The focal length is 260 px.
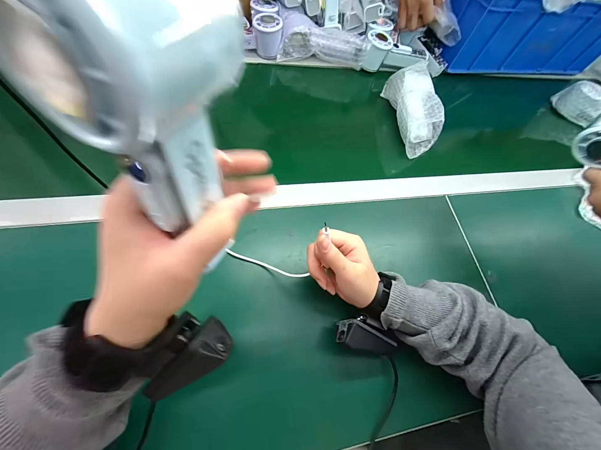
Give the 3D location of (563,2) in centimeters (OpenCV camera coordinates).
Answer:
(50.6, -42.9, 50.6)

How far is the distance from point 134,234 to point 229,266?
0.723 feet

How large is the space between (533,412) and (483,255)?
0.338 m

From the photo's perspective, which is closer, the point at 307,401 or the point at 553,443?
the point at 553,443

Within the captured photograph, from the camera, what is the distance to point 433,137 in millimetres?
495

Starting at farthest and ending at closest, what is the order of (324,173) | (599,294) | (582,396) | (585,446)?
1. (324,173)
2. (599,294)
3. (582,396)
4. (585,446)

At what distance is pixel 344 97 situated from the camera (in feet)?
2.100

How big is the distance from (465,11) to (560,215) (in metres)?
0.479

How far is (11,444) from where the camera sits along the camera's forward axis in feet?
0.517

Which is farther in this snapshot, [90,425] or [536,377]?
[536,377]

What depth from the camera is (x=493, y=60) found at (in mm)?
637

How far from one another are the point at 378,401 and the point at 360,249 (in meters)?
0.181

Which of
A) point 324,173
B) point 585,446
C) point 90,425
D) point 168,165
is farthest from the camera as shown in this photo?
point 324,173

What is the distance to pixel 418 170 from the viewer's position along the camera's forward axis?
97.9cm

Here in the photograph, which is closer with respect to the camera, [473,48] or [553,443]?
[553,443]

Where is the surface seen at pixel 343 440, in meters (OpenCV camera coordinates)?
(0.047, 0.235, 0.287)

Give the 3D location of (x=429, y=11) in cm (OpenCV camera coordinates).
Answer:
(26.1, -43.2, 53.2)

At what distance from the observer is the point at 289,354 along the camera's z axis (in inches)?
12.87

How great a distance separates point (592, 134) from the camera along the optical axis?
1.036 feet

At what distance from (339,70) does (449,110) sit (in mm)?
424

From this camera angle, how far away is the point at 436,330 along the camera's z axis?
284 mm

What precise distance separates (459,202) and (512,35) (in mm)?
408

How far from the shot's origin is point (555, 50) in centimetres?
65.1
